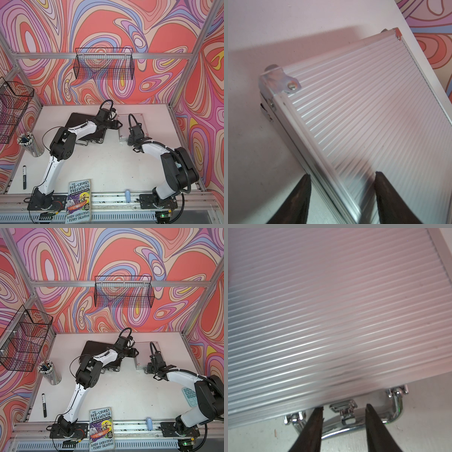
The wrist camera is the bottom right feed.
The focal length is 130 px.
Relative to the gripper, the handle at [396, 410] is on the right.
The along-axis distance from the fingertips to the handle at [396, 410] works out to 2.4 centimetres.
